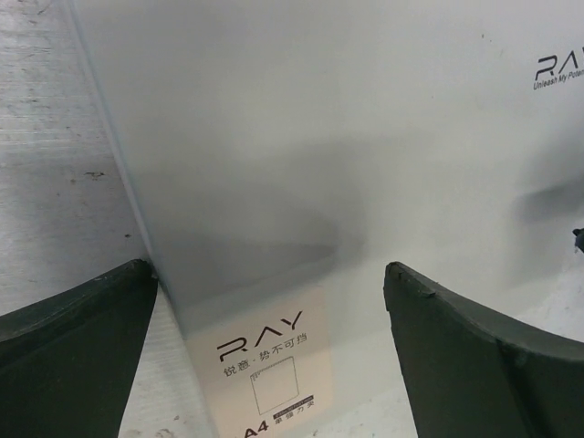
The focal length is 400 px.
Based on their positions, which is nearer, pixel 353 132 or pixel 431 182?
pixel 353 132

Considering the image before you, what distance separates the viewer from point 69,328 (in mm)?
90

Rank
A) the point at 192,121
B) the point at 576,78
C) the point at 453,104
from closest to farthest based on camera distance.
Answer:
the point at 192,121, the point at 453,104, the point at 576,78

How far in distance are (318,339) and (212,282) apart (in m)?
0.069

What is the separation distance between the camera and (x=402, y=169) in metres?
0.171

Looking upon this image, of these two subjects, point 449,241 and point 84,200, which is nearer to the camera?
point 84,200

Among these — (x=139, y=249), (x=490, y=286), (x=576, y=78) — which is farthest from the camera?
(x=490, y=286)

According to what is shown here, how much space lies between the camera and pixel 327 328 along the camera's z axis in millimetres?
191

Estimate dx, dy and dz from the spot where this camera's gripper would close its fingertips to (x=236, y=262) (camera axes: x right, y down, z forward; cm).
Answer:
(-1.1, -0.2, 0.2)

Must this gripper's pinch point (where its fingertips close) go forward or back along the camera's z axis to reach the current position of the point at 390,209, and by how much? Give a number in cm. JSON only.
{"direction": "forward", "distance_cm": 2.8}

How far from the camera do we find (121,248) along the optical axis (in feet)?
0.464

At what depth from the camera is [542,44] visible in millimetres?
176

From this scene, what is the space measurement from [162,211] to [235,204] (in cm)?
2.5

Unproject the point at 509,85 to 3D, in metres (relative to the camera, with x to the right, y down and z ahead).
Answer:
(0.097, -0.059, 0.178)

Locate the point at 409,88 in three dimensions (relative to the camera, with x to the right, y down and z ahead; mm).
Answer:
(45, -51, 155)

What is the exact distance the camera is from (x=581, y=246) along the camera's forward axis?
174 millimetres

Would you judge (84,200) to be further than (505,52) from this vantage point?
No

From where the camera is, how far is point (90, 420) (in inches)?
3.93

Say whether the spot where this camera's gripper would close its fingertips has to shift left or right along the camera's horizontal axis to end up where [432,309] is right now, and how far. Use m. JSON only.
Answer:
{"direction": "right", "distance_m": 0.046}

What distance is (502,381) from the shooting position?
2.73 inches

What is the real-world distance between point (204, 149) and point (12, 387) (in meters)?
0.081

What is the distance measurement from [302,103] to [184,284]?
0.254 ft

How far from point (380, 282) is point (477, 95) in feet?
0.311

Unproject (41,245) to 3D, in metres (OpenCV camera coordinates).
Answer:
(-0.085, 0.009, 0.130)

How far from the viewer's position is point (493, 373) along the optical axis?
0.072 m

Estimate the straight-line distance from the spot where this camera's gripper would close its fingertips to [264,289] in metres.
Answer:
0.019
